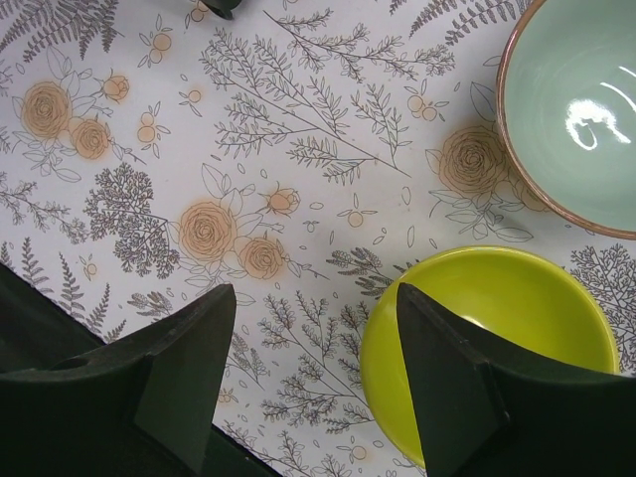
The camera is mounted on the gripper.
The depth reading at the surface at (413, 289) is 5.3 inches.
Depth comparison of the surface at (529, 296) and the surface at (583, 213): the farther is the surface at (529, 296).
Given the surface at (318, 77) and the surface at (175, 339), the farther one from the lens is the surface at (318, 77).
